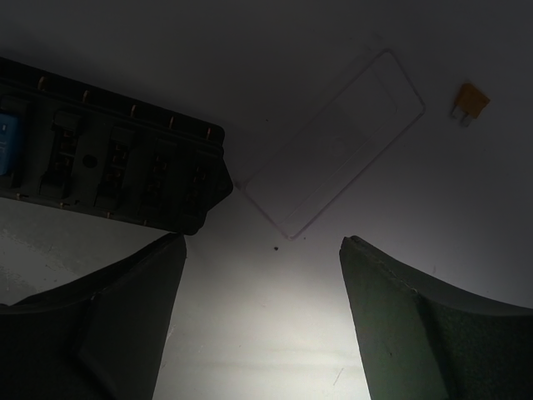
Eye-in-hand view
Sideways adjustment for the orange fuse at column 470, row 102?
From here, 0.121m to the right.
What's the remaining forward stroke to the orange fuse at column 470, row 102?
0.081m from the fingertips.
